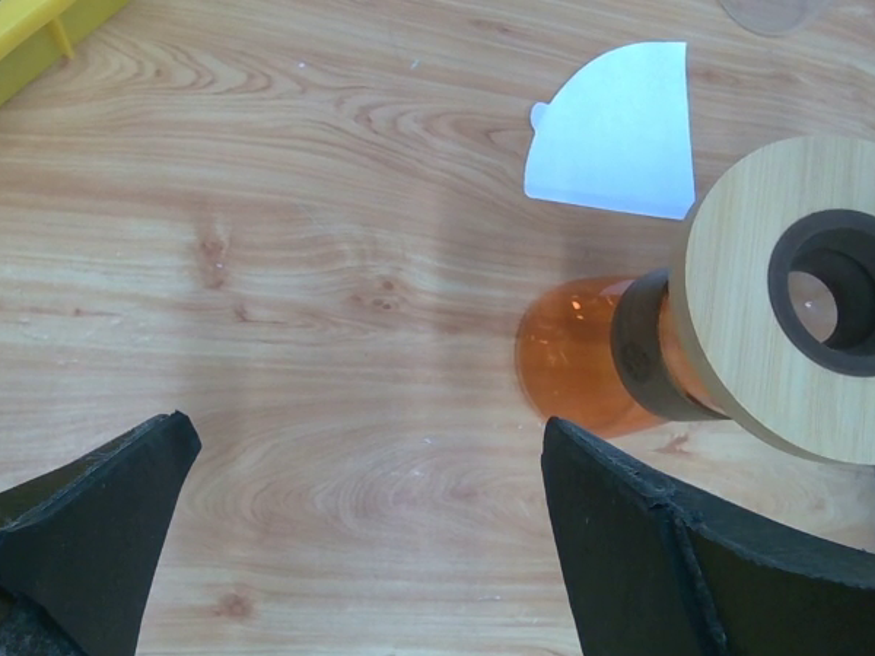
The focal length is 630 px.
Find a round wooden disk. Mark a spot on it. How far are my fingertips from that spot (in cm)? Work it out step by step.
Where the fingertips would meet: at (359, 429), depth ≈ 14.9 cm
Round wooden disk: at (833, 416), depth ≈ 21.0 cm
Forward = object depth - fingertip depth = 21.0 - 14.9 = 6.1 cm
Right of the fingertips ≈ 15.9 cm
Down from the fingertips ≈ 0.3 cm
Distance = sqrt(forward^2 + right^2 + down^2) = sqrt(6.1^2 + 15.9^2 + 0.3^2) = 17.0 cm
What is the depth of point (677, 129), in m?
0.39
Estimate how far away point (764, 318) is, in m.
0.21
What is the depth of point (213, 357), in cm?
30.9
